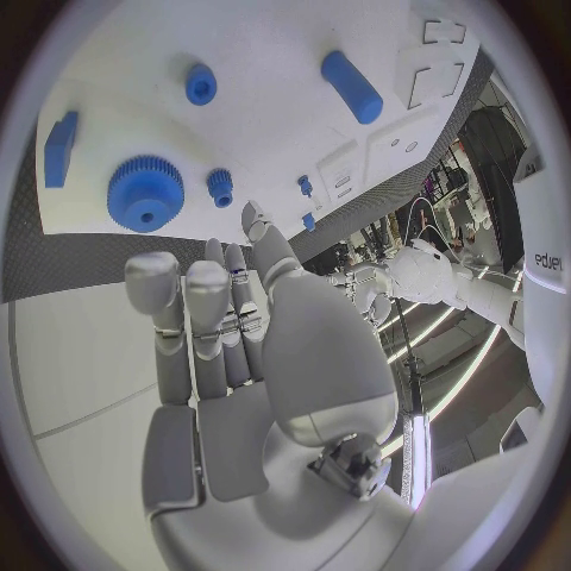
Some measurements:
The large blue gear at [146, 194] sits 7.9 centimeters from the camera.
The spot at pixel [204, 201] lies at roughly 14.4 centimeters from the camera.
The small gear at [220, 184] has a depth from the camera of 11.7 centimeters.
